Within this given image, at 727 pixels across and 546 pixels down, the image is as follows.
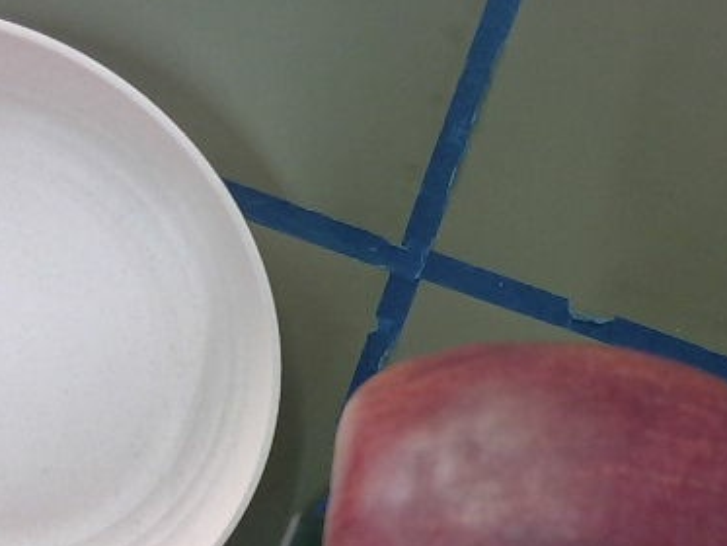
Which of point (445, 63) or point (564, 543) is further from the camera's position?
point (445, 63)

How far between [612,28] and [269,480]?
18.5 cm

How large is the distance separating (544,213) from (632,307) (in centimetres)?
4.3

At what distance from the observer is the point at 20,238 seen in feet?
0.97

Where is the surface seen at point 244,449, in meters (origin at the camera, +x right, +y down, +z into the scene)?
(-0.037, 0.055, 0.285)

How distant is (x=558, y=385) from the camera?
131 millimetres

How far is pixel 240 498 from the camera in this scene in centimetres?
28.3

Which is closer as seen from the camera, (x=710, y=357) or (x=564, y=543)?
(x=564, y=543)

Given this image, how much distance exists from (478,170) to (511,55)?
0.122 feet

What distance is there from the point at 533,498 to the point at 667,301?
0.20 meters

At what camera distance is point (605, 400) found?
128 millimetres

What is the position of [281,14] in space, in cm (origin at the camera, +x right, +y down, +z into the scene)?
(-2.4, -7.9, 29.0)

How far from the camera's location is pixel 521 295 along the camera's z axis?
0.30 m

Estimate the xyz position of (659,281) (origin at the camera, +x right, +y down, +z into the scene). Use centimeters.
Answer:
(9.8, 0.3, 29.5)

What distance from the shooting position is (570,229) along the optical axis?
0.965 feet

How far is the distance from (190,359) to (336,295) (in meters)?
0.05

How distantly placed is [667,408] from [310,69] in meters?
0.19

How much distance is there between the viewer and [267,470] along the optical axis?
1.015 feet

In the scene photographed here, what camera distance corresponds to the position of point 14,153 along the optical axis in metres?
0.29

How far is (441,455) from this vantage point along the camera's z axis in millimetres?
124

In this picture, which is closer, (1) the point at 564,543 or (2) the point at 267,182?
(1) the point at 564,543
